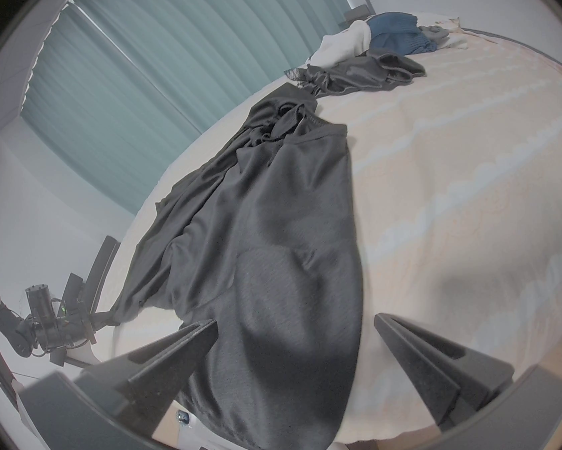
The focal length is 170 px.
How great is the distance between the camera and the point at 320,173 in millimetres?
149

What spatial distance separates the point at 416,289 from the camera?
6.7 cm

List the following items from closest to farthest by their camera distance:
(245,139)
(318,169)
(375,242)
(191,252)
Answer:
(375,242) → (318,169) → (191,252) → (245,139)

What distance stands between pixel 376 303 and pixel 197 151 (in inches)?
33.84

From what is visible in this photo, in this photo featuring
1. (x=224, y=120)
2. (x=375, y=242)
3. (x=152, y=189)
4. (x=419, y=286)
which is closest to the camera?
(x=419, y=286)

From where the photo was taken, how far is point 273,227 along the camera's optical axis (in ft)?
0.41

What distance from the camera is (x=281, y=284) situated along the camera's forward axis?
0.10m

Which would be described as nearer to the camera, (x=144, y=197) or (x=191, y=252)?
(x=191, y=252)

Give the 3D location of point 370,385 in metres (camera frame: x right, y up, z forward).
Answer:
(0.041, -0.074, 0.054)

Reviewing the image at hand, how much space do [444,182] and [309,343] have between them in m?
0.13

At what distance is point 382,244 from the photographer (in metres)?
0.09

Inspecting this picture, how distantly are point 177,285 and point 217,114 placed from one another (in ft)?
5.54

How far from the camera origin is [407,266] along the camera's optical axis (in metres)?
0.08

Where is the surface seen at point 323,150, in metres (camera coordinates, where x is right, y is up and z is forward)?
(0.041, 0.072, 0.157)

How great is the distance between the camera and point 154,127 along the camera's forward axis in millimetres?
1343

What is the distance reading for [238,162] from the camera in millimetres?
269

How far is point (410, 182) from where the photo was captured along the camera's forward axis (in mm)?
101

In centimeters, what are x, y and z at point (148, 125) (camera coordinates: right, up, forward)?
(-129.2, 97.4, 131.0)

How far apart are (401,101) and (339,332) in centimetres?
25.4

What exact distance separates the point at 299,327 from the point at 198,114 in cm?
183.1

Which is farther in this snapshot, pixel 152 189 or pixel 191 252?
pixel 152 189

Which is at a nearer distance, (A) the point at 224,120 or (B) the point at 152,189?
(A) the point at 224,120

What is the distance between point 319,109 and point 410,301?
0.30m
